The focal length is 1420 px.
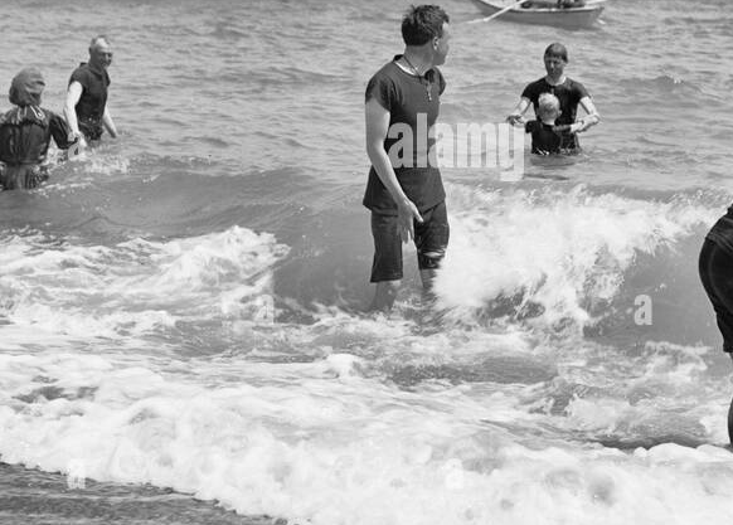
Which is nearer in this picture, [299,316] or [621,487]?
[621,487]

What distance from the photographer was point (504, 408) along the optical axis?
244 inches

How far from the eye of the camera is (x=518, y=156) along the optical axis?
13.4 m

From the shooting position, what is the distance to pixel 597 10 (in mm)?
33357

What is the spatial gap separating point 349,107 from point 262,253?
10.2 metres

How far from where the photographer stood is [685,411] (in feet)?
21.0

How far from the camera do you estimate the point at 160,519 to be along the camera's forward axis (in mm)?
4350

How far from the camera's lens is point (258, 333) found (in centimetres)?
770

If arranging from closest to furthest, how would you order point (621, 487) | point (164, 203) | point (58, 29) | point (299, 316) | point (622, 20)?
1. point (621, 487)
2. point (299, 316)
3. point (164, 203)
4. point (58, 29)
5. point (622, 20)

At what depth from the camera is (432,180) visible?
23.1 feet

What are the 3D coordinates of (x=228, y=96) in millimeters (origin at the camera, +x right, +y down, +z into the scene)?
(-1962, -2377, 20415)

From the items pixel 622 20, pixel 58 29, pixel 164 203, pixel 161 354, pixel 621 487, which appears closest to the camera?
pixel 621 487

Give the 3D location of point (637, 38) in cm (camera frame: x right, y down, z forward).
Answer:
(649, -536, 3354)

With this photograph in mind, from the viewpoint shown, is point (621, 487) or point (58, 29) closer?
point (621, 487)

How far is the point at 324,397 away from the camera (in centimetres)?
596

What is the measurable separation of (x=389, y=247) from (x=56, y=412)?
224 centimetres

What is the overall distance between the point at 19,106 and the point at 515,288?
3.86 metres

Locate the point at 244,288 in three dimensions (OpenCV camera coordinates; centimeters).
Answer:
(-74, 16, 882)

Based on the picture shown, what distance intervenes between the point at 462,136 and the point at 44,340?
935cm

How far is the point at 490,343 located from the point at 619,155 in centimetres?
802

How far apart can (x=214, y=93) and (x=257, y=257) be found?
11.5 meters

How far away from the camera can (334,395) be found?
6015mm
